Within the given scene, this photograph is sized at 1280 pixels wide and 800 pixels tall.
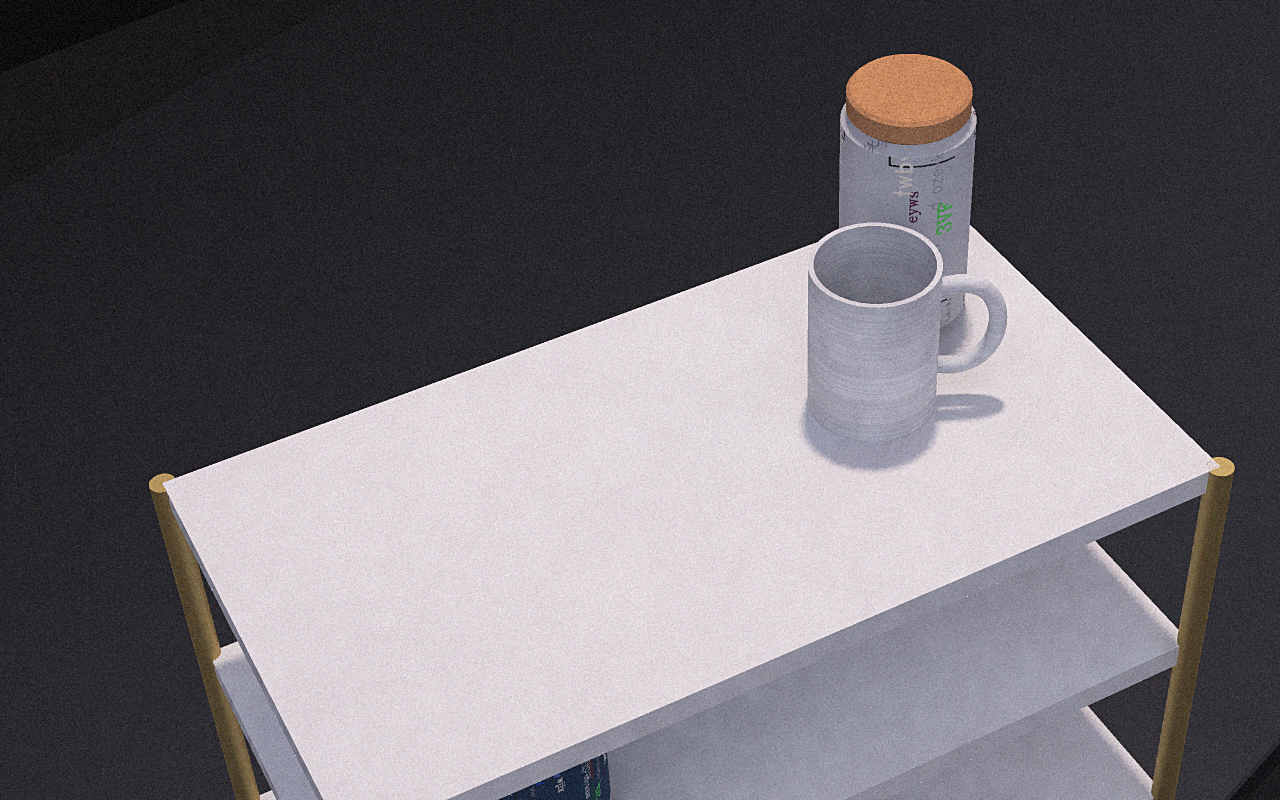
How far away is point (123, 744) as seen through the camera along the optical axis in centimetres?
147.1

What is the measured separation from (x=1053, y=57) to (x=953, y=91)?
83.9 centimetres

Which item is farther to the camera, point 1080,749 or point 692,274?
point 692,274

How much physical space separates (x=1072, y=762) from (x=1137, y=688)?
91 millimetres

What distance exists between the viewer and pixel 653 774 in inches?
48.63

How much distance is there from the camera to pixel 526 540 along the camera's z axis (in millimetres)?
1176

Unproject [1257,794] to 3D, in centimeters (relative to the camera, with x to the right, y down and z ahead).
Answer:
(67.1, 42.9, 243.3)

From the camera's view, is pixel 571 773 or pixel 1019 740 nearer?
pixel 571 773

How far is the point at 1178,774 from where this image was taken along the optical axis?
53.64 inches

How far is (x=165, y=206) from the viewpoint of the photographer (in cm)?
190.0

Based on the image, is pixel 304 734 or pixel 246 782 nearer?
pixel 304 734

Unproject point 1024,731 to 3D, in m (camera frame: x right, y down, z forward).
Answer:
(0.216, 0.187, 1.261)

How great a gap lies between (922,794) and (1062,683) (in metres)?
0.16

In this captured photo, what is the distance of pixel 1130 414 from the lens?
1224mm

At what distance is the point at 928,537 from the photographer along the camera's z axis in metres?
1.16

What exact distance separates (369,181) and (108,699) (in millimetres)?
579

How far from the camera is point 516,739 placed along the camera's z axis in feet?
3.54
